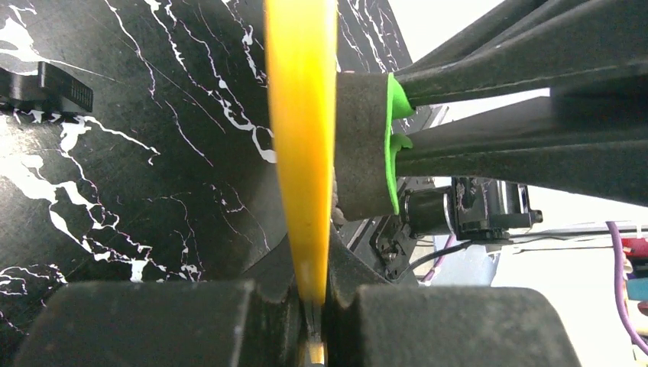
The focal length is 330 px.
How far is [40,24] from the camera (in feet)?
0.577

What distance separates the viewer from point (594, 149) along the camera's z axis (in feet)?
0.232

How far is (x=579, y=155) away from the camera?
72mm

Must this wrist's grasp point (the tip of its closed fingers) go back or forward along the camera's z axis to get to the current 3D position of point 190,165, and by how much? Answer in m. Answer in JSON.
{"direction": "forward", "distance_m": 0.080}

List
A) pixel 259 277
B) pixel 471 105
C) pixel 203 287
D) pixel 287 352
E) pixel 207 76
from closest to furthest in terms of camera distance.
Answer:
pixel 203 287 → pixel 287 352 → pixel 259 277 → pixel 207 76 → pixel 471 105

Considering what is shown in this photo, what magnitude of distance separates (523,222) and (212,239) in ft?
0.968

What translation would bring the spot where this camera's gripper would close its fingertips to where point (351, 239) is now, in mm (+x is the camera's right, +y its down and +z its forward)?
(38, 40, 209)

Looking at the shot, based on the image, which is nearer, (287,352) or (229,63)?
(287,352)

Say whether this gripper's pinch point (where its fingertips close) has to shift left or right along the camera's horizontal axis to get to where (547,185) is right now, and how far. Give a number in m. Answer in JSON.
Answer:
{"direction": "right", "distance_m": 0.057}

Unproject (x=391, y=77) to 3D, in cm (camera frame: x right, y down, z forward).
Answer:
(1.6, -2.4, 7.2)

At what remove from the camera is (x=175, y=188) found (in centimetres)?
21.8

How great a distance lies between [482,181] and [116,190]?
0.342 metres

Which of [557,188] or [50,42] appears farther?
[50,42]

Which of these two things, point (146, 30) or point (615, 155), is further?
point (146, 30)

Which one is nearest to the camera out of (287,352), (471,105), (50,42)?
(287,352)

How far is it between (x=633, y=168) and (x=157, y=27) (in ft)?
0.851

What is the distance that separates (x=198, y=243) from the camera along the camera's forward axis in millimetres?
225

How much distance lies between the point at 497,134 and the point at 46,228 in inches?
8.00

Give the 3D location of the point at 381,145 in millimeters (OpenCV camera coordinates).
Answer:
(14, -9, 72)

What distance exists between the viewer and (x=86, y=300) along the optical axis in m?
0.032

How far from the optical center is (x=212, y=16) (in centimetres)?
26.2

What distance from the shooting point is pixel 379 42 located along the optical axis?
47.6 cm

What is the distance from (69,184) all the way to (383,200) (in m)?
0.179

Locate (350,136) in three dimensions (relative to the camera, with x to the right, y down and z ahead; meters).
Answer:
(0.007, -0.011, 0.072)

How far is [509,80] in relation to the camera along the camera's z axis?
0.072m

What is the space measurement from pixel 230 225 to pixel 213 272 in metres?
0.035

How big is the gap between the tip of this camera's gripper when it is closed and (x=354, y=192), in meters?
0.076
